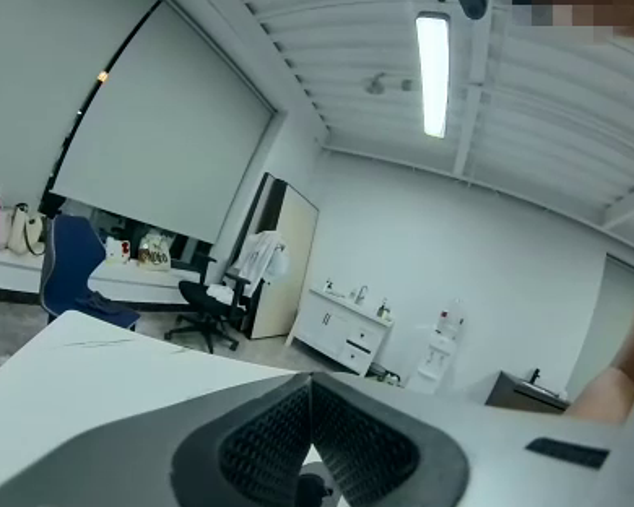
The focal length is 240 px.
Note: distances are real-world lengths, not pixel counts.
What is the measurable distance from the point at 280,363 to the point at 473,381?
7.437 feet

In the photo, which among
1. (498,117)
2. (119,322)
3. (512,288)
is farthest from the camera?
(512,288)

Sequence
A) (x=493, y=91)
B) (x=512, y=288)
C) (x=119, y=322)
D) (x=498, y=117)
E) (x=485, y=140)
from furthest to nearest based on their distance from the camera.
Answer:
(x=512, y=288)
(x=485, y=140)
(x=498, y=117)
(x=493, y=91)
(x=119, y=322)

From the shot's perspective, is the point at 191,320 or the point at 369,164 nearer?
the point at 191,320

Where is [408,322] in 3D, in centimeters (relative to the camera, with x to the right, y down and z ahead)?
(113.3, 85.0, 287.6)

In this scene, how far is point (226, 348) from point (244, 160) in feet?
6.988

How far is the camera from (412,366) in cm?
273.7

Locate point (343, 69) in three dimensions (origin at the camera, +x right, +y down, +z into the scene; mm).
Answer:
(286, -1892, 2171)

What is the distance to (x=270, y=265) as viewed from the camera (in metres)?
2.269

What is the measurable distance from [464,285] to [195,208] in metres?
3.212

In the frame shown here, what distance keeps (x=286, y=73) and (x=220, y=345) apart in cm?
303.4

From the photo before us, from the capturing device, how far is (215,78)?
6.750 feet

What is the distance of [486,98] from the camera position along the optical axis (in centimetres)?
174.0

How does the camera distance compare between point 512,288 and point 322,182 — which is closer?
point 512,288

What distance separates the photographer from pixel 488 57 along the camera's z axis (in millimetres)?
1345

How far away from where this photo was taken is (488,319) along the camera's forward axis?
8.373 feet

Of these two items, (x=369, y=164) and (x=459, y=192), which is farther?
(x=369, y=164)

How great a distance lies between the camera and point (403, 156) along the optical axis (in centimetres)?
313.5

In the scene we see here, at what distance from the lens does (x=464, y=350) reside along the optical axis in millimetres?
2576

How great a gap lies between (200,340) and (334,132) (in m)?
3.312

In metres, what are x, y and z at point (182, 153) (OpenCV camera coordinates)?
(-1.292, -0.974, 2.101)

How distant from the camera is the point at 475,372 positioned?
246.7cm

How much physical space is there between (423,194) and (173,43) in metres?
3.258
